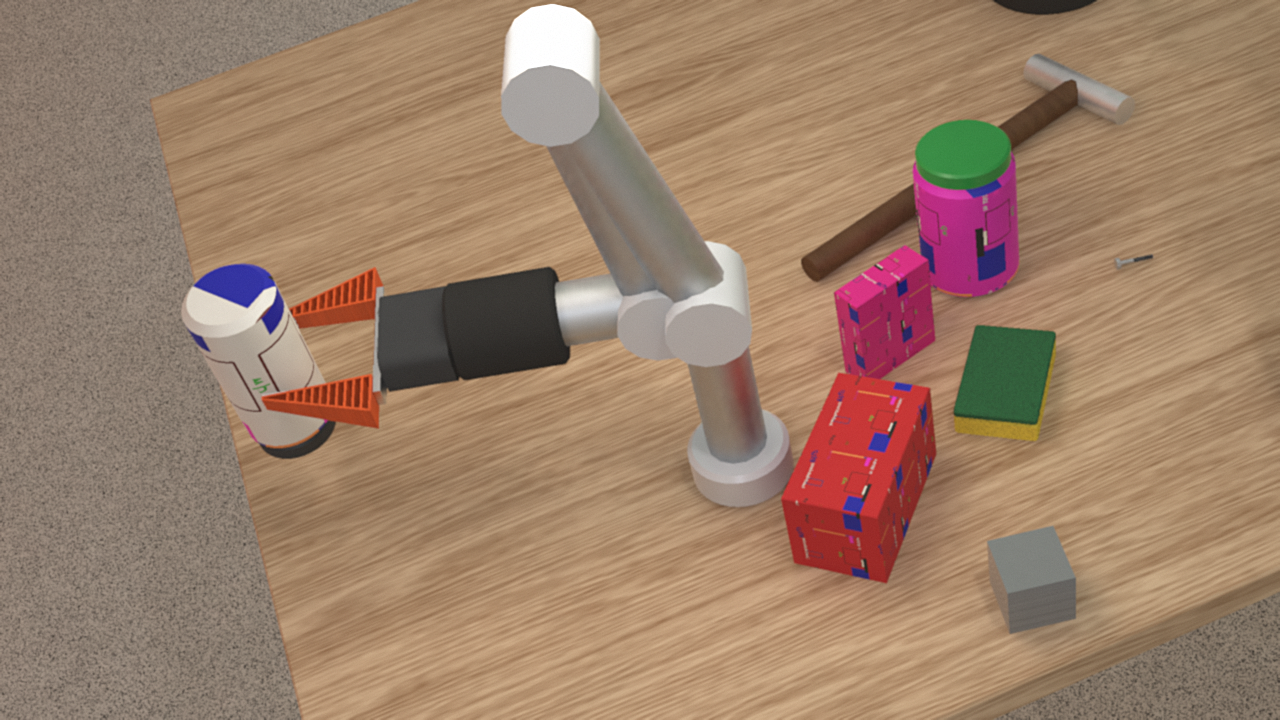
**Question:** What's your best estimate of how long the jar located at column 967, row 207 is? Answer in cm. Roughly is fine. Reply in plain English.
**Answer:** Probably 14 cm.

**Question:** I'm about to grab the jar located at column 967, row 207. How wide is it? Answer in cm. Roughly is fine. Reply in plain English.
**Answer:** Something like 8 cm.

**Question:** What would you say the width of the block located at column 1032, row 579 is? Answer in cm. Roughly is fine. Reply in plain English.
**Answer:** About 5 cm.

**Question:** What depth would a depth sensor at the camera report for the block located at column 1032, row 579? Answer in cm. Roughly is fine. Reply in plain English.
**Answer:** I'd say 106 cm.

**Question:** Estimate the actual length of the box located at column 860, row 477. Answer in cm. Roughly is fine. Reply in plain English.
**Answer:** close to 15 cm

